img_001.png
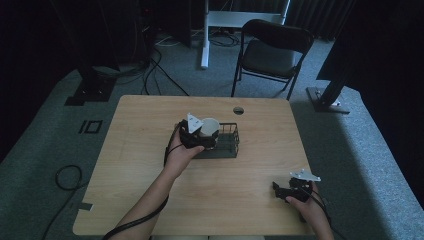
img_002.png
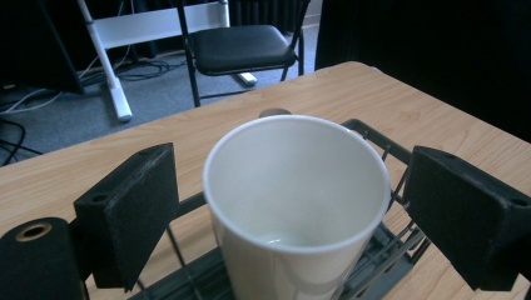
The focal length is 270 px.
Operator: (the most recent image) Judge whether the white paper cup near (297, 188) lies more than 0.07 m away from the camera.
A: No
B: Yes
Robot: B
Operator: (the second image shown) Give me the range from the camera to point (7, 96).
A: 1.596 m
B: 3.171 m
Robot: A
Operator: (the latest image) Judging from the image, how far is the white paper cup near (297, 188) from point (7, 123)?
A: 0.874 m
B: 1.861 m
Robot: B
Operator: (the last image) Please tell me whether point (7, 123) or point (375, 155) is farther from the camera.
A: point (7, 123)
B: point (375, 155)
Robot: A
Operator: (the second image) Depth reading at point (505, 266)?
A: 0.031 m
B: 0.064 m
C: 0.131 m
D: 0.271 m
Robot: B
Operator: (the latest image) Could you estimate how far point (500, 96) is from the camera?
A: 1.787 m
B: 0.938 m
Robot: B
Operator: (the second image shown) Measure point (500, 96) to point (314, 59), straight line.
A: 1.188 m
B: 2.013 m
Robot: A
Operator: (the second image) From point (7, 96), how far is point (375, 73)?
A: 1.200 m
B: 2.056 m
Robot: B
